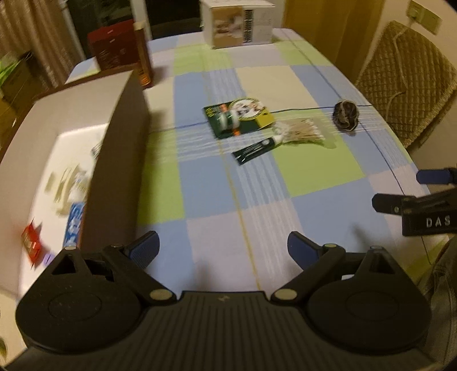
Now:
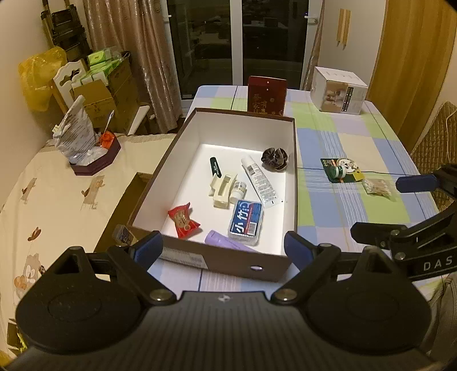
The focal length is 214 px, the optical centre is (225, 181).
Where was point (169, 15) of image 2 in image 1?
[65, 0]
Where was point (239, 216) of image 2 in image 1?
[71, 227]
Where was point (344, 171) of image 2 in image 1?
[236, 118]
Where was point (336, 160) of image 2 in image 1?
[228, 104]
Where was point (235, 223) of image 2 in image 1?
[68, 237]
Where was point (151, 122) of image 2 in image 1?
hidden
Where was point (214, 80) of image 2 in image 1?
hidden
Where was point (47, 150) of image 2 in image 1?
out of view
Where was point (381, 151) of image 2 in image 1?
[304, 80]
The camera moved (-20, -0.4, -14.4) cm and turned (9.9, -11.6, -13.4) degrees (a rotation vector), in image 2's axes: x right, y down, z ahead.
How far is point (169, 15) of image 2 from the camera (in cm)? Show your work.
In image 1: (65, 0)
Lens distortion: too large to triangulate
Depth ≈ 138.1 cm
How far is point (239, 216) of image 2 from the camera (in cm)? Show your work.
In image 1: (71, 227)
Lens distortion: too large to triangulate
Depth ≈ 40.2 cm
